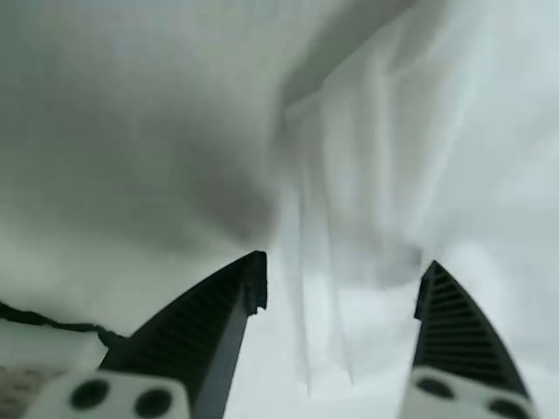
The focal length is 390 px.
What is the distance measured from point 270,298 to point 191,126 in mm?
66

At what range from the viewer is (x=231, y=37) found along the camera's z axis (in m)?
0.101

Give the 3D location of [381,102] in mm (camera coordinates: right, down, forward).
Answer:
(26, -30, 112)

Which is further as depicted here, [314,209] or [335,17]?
[314,209]

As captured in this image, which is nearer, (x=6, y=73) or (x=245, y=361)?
(x=6, y=73)

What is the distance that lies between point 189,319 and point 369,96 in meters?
0.077

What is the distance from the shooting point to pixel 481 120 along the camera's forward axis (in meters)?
0.117

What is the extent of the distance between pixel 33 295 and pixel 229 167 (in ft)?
0.268

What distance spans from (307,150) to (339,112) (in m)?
0.014

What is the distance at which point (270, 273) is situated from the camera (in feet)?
0.437

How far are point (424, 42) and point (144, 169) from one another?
0.085 metres

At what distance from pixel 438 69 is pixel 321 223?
56mm

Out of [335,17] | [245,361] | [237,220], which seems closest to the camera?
[335,17]

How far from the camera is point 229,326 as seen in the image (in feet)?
0.329

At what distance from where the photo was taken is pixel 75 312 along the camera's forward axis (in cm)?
13.5

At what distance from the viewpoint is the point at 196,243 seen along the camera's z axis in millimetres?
125

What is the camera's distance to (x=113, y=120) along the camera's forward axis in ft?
0.359

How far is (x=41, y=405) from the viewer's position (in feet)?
0.226

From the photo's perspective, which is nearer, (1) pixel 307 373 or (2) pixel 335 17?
(2) pixel 335 17

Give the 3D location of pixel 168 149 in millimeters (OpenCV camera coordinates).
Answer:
(-34, -17, 113)

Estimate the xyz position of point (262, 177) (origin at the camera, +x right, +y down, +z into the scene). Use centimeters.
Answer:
(-0.8, -1.0, 11.6)

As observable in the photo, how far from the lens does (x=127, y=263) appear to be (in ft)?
0.418

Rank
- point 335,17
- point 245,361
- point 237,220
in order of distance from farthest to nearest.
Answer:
point 245,361 > point 237,220 > point 335,17
